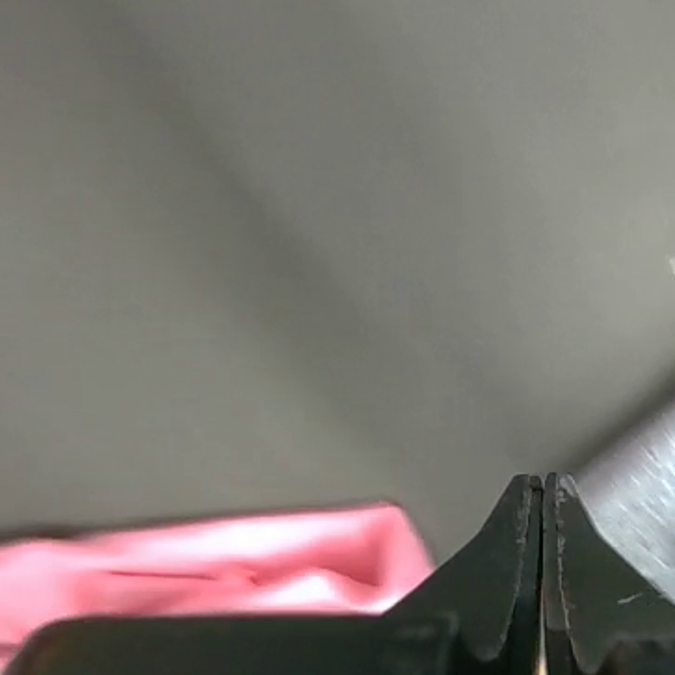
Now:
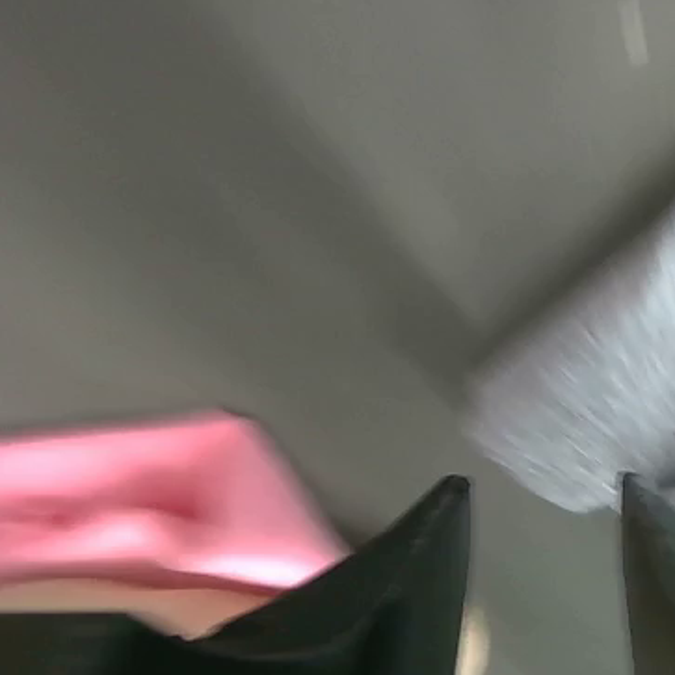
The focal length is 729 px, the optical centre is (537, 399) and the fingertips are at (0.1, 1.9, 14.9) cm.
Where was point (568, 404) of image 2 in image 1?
[633, 500]
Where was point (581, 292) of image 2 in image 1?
[642, 426]
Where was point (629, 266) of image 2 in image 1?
[674, 409]
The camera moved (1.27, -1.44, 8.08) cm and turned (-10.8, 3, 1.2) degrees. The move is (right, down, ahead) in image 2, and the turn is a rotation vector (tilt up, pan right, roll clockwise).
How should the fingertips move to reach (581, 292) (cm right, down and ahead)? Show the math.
In image 1: (642, 426)
Lens distortion: small
Corrected for the turn = (642, 426) rotated by (10.8, -3, -1.2) degrees = (603, 286)
Parallax in x = 603 - 581 = 22 px
Pixels from centre = 603 - 537 = 66 px
Depth = (focal length * move right - pixels from centre * move ahead) / parallax = (729 * 1.27 - 66 * 8.08) / 22 = (925.83 - 533.28) / 22 = 392.55 / 22 = 17.8 cm
Right of the camera = (x - centre x) * depth / focal length = (581 - 537) * 17.8 / 729 = 1.1 cm
Down from the camera = (y - centre y) * depth / focal length = (292 - 399) * 17.8 / 729 = -2.6 cm
From the fingertips = (right, down, depth) - fingertips = (1.1, -2.6, 17.8) - (0.1, 1.9, 14.9) = (1.0, -4.5, 2.9) cm
Between the fingers? no
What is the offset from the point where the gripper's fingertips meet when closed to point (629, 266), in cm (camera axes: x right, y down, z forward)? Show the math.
In image 1: (674, 409)
Lens distortion: small
Corrected for the turn = (674, 409) rotated by (10.8, -3, -1.2) degrees = (635, 268)
Parallax in x = 635 - 629 = 6 px, too small to triangulate
Depth by eye: about 17.0 cm
Right of the camera = (x - centre x) * depth / focal length = (629 - 537) * 17.0 / 729 = 2.1 cm
Down from the camera = (y - centre y) * depth / focal length = (266 - 399) * 17.0 / 729 = -3.1 cm
From the fingertips = (right, down, depth) - fingertips = (2.1, -3.1, 17.0) - (0.1, 1.9, 14.9) = (2.0, -5.0, 2.1) cm
Between the fingers? no
